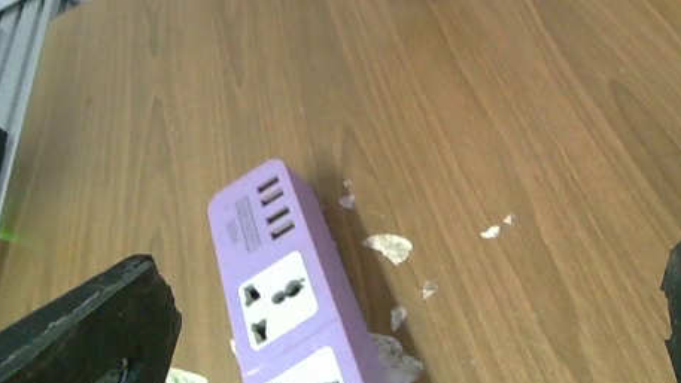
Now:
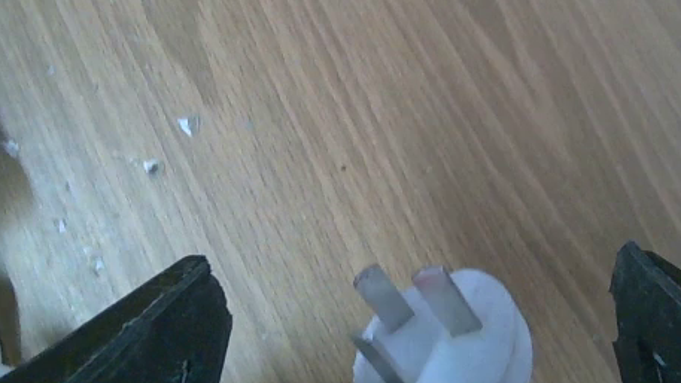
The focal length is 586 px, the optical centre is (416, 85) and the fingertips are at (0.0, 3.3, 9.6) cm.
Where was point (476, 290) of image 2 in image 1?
out of view
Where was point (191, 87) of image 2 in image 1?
out of view
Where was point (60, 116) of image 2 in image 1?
out of view
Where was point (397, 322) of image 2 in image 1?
out of view
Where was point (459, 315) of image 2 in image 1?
out of view
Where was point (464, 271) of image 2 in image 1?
out of view
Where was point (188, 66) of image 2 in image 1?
[573, 369]
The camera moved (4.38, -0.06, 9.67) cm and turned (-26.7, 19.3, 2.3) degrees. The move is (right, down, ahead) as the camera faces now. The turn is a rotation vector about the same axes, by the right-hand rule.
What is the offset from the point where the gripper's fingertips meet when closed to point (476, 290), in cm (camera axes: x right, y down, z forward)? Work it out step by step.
Same point in image 1: out of view, so can't triangulate
Depth by eye ≈ 10.7 cm
Right of the camera = (x - centre x) * depth / focal length = (476 - 416) * 10.7 / 586 = 1.1 cm
Down from the camera = (y - centre y) * depth / focal length = (290 - 85) * 10.7 / 586 = 3.7 cm
From the fingertips = (right, down, depth) - fingertips = (1.1, 3.7, 10.7) - (0.0, 3.3, 9.6) = (1.1, 0.4, 1.1) cm
Would the fingertips close on that exact spot? maybe
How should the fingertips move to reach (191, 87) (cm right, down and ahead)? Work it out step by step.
Same point in image 1: out of view, so can't triangulate
Depth by eye ≈ 16.3 cm
Right of the camera = (x - centre x) * depth / focal length = (191 - 416) * 16.3 / 586 = -6.3 cm
Down from the camera = (y - centre y) * depth / focal length = (87 - 85) * 16.3 / 586 = 0.1 cm
From the fingertips = (right, down, depth) - fingertips = (-6.3, 0.1, 16.3) - (0.0, 3.3, 9.6) = (-6.3, -3.2, 6.7) cm
Would the fingertips close on that exact spot? no
